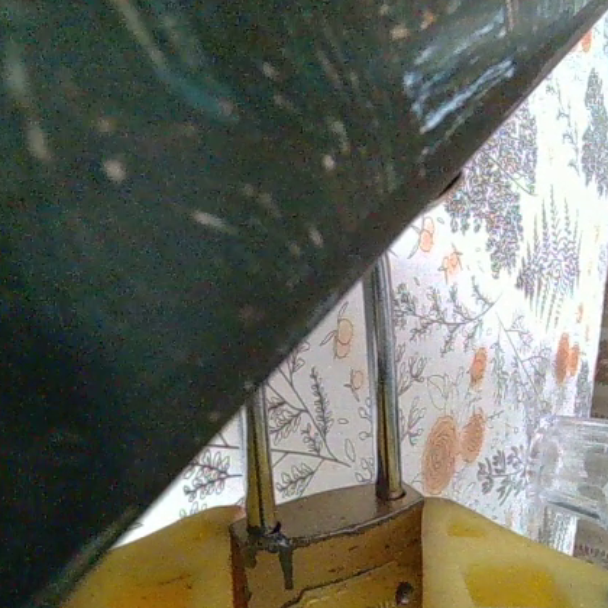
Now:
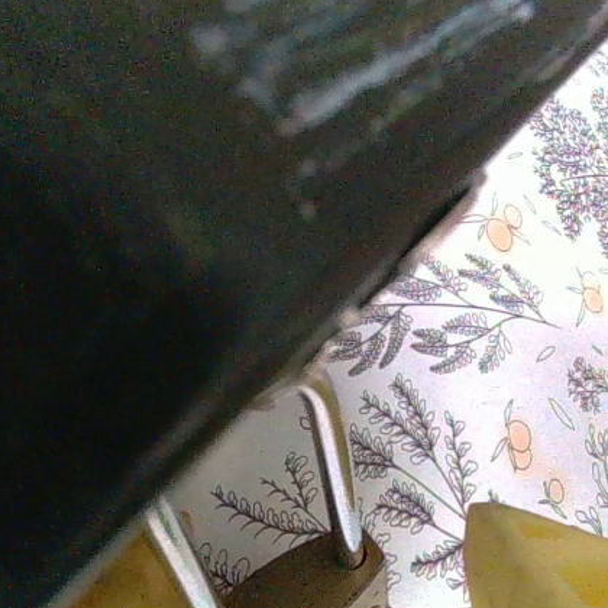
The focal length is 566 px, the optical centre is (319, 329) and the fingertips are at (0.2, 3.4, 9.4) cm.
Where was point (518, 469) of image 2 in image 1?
[337, 357]
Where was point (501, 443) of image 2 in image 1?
[330, 334]
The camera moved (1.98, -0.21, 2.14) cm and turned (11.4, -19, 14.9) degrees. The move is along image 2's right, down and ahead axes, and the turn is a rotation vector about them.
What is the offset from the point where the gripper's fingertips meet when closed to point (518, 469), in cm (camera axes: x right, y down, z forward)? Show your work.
In image 1: (337, 357)
Lens distortion: small
Without the rotation = (337, 357) rotated by (-11.4, 19, -14.9) degrees = (560, 446)
Parallax in x = 560 - 518 = 42 px
Pixels from centre = 560 - 319 = 241 px
Depth = (focal length × move right - pixels from centre × move ahead) / parallax = (566 × 1.98 - 241 × 2.14) / 42 = (1120.68 - 515.74) / 42 = 604.94 / 42 = 14.4 cm
Right of the camera = (x - centre x) × depth / focal length = (518 - 319) × 14.4 / 566 = 5.1 cm
Down from the camera = (y - centre y) × depth / focal length = (469 - 329) × 14.4 / 566 = 3.6 cm
Offset = (right, down, depth) - fingertips = (5.1, 3.6, 14.4) - (0.2, 3.4, 9.4) = (4.9, 0.2, 5.0) cm
Between the fingers? no
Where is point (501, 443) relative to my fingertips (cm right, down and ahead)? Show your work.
In image 1: (330, 334)
Lens distortion: small
Without the rotation = (330, 334) rotated by (-11.4, 19, -14.9) degrees = (544, 423)
Parallax in x = 544 - 501 = 43 px
Pixels from centre = 544 - 319 = 225 px
Depth = (focal length × move right - pixels from centre × move ahead) / parallax = (566 × 1.98 - 225 × 2.14) / 43 = (1120.68 - 481.5) / 43 = 639.18 / 43 = 14.9 cm
Right of the camera = (x - centre x) × depth / focal length = (501 - 319) × 14.9 / 566 = 4.8 cm
Down from the camera = (y - centre y) × depth / focal length = (443 - 329) × 14.9 / 566 = 3.0 cm
Offset = (right, down, depth) - fingertips = (4.8, 3.0, 14.9) - (0.2, 3.4, 9.4) = (4.6, -0.4, 5.5) cm
Between the fingers? no
